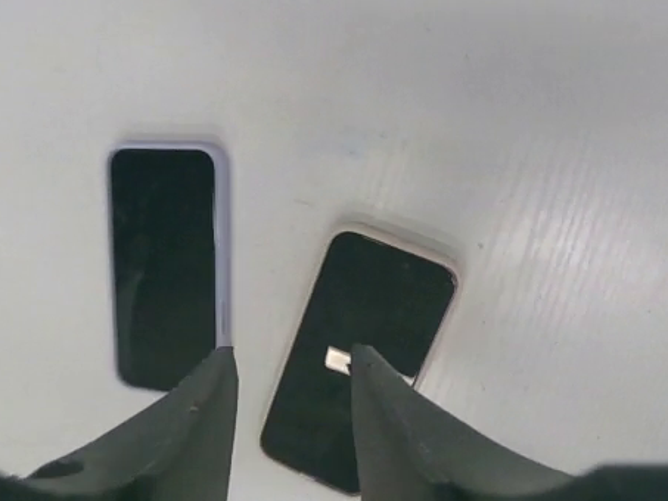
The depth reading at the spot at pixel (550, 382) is 30.1 cm.
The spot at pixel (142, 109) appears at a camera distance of 33.2 cm.
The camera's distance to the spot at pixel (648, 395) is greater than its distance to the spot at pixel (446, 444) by 20.8 cm.
